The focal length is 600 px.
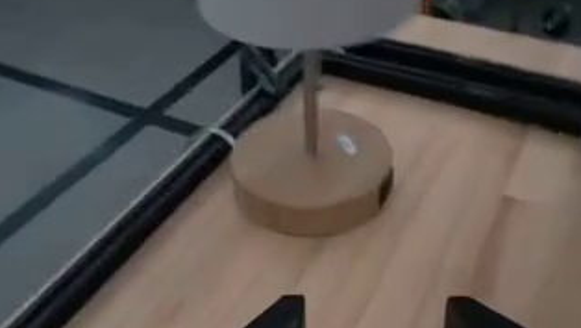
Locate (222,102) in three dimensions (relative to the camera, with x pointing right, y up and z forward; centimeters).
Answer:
(-24.2, 21.8, 223.9)

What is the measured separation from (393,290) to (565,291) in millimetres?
128

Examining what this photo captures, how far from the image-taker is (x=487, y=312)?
9.5cm

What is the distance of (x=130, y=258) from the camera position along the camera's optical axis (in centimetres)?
47.7

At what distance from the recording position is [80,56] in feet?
8.337

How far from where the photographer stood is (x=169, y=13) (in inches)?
111.42

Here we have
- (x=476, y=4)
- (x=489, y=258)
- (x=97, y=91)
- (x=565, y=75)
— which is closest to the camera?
(x=489, y=258)

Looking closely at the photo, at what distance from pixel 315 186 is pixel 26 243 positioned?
1.452m

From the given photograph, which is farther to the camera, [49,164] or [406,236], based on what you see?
[49,164]

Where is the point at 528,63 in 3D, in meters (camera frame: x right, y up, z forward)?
(0.269, 0.112, 0.674)

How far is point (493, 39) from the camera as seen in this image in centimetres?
72.5

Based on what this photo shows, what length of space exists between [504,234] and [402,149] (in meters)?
0.137

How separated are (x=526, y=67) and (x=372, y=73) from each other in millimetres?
175

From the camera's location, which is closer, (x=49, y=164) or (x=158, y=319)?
(x=158, y=319)

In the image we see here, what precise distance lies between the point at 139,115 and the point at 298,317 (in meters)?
2.169

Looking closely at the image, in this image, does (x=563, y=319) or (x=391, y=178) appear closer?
(x=563, y=319)

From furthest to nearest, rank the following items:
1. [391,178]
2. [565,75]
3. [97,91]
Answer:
[97,91]
[565,75]
[391,178]

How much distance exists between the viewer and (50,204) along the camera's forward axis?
183.1cm

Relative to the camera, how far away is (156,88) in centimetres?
233.2

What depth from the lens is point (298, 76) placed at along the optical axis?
0.668 meters

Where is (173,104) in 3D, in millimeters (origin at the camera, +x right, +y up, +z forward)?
(-422, 210, 2237)

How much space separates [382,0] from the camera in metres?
0.378

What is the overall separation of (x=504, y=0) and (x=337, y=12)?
251.9 centimetres
